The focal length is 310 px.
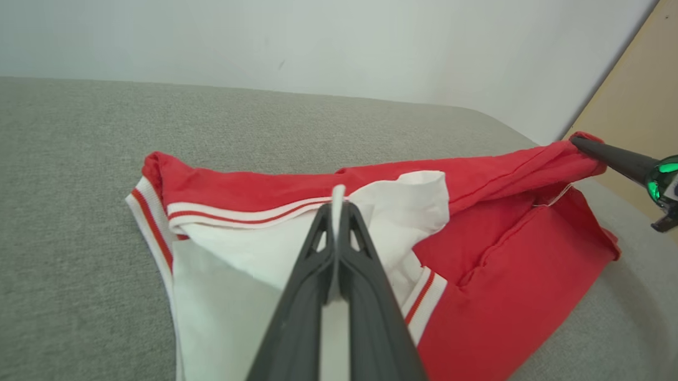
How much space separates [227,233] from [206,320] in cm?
3.9

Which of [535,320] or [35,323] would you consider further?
[535,320]

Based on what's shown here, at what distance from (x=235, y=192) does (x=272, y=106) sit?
0.20 meters

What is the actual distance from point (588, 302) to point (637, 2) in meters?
1.21

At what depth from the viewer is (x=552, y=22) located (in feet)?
2.63

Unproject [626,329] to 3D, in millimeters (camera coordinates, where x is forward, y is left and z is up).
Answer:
(237, -226, -109)

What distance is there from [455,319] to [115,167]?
9.16 inches

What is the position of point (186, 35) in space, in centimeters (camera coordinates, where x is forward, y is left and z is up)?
(45.0, 23.5, 23.9)

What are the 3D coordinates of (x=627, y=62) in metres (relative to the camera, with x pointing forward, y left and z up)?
(0.953, -0.929, 0.413)

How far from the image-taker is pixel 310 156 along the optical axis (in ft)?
0.90

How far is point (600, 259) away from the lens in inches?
11.60

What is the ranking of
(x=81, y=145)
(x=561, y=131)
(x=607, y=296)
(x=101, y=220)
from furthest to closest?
(x=561, y=131) → (x=607, y=296) → (x=81, y=145) → (x=101, y=220)

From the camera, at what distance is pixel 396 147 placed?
13.92 inches

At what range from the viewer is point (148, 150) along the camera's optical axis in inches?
8.44

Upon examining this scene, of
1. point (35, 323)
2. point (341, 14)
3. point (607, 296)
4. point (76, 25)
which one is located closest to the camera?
point (35, 323)

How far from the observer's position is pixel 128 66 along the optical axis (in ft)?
1.43

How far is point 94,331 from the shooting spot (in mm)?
121

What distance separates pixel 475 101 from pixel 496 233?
2.281 feet

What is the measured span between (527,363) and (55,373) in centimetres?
23.2

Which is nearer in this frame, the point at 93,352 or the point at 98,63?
the point at 93,352

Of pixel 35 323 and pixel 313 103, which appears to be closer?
pixel 35 323

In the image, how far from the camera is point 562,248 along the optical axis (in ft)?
0.92

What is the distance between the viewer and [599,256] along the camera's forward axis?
297 millimetres
